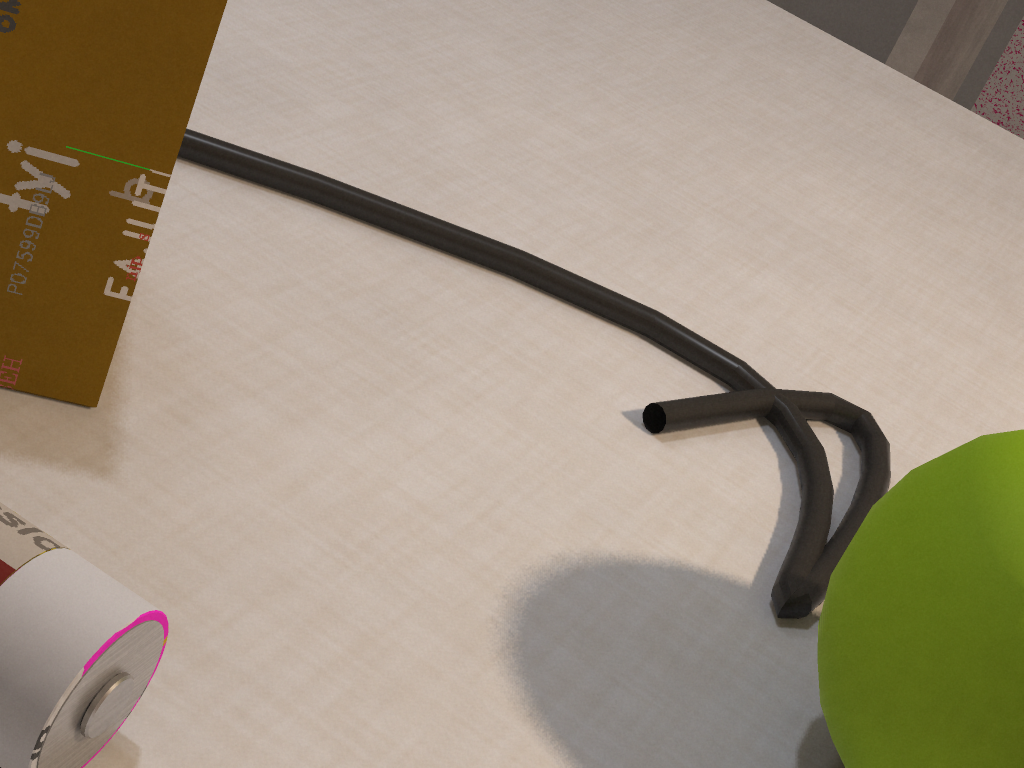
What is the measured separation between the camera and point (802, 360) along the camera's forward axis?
0.411 metres

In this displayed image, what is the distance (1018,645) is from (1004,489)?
25 mm

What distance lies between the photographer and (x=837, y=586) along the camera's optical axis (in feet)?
0.862

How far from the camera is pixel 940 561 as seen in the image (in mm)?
243

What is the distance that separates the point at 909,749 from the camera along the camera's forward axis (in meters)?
0.242

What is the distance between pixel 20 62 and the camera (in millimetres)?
249

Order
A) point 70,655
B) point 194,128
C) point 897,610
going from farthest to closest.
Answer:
point 194,128, point 897,610, point 70,655

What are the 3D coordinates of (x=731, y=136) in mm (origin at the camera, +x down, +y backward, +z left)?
(-77, -533, -68)

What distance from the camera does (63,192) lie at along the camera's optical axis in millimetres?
261

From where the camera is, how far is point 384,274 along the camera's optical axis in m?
0.365

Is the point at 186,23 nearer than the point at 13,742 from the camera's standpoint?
No

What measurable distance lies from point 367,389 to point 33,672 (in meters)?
0.131

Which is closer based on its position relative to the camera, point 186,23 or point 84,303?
point 186,23

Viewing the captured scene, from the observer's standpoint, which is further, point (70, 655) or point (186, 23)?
point (186, 23)

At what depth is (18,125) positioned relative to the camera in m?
0.254

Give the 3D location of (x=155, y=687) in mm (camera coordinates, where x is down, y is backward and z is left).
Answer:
(42, -236, 49)

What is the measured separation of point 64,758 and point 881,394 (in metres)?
0.252

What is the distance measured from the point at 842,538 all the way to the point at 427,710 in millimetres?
111

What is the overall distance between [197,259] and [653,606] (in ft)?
0.377

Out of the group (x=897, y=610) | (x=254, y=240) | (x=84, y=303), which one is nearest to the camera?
(x=897, y=610)

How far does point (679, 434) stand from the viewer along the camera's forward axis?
356 millimetres

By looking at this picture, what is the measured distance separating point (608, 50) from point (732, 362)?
207 mm

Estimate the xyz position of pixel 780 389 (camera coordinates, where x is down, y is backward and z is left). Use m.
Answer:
(0.001, -0.378, -0.059)
